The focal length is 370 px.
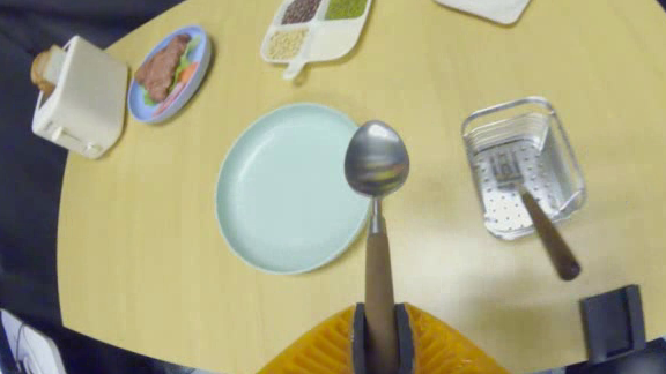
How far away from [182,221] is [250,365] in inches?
9.29

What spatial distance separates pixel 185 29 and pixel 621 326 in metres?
0.787

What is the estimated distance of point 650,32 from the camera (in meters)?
0.278

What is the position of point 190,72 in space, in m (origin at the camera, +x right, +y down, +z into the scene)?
(-0.239, -0.203, 0.548)

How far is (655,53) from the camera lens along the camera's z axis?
27.2 cm

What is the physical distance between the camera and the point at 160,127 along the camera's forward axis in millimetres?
574

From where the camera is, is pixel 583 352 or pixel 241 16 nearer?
pixel 583 352

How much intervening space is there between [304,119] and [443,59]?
0.181 metres

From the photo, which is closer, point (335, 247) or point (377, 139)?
point (377, 139)

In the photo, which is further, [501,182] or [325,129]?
[325,129]

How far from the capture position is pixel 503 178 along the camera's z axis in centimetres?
31.2

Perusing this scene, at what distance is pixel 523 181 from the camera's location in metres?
0.302

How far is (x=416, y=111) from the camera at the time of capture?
1.268 feet

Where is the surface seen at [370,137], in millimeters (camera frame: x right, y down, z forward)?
(18, -28, 182)

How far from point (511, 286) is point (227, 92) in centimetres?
47.2

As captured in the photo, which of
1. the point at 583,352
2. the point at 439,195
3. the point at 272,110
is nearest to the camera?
the point at 583,352

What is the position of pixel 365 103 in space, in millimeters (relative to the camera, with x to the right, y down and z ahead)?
(37, -110, 418)

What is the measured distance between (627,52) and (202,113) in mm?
579

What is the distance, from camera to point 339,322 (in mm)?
128

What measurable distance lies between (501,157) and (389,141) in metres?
0.184

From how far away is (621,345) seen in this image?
21.5 cm

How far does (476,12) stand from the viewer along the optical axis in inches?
14.94

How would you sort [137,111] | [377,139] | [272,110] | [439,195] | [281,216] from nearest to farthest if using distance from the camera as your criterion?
1. [377,139]
2. [439,195]
3. [281,216]
4. [272,110]
5. [137,111]
